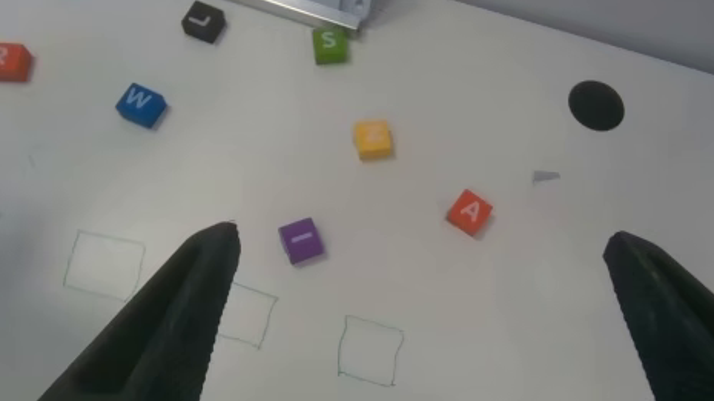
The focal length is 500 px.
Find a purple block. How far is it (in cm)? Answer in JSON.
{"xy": [300, 234], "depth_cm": 41.6}
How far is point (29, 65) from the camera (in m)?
0.450
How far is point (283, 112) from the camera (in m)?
0.465
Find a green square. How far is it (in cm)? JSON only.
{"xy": [330, 43], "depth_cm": 47.2}
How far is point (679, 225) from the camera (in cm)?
47.5
